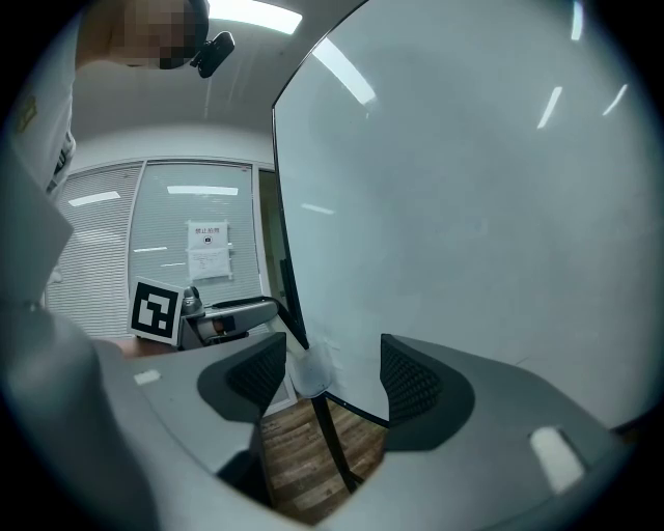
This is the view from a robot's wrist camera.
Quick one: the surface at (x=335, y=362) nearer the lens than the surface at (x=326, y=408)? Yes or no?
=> Yes
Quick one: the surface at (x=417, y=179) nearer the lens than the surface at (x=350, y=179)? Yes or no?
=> Yes
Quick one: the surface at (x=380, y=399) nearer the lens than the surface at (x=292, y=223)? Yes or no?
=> Yes
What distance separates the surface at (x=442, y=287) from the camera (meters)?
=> 0.131
